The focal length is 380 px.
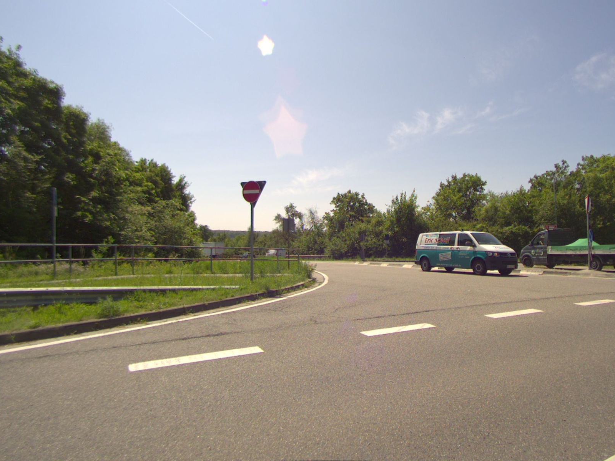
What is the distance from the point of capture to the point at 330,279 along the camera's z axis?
42.0ft

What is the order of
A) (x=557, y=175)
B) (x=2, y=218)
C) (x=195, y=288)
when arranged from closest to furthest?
1. (x=195, y=288)
2. (x=2, y=218)
3. (x=557, y=175)

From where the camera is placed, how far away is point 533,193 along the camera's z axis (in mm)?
37353

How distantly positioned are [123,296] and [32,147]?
1919 centimetres

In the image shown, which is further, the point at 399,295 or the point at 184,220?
the point at 184,220

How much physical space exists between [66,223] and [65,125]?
20.9 ft

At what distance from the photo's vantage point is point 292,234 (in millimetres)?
70015

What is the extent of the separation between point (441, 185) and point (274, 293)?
44.4 meters

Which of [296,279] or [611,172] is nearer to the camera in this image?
[296,279]

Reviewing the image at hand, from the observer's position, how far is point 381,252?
44423 millimetres

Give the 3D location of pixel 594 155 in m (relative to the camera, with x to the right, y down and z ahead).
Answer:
(32.51, -8.19, 40.80)

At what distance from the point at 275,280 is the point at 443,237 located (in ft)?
35.3

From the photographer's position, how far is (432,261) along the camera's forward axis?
60.4 feet

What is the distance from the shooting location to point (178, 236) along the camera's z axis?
118ft

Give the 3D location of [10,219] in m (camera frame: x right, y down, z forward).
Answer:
(-14.74, -0.54, 19.99)

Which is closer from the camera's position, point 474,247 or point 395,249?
point 474,247

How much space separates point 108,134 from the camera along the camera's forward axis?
3453cm

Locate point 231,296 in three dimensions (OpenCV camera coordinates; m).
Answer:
(-1.64, 1.37, 8.35)

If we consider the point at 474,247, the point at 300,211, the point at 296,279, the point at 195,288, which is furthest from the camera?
the point at 300,211

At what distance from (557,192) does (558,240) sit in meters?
19.8

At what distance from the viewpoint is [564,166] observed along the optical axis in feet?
121

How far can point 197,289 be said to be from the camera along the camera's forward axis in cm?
840

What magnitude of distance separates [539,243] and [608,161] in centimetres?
2524
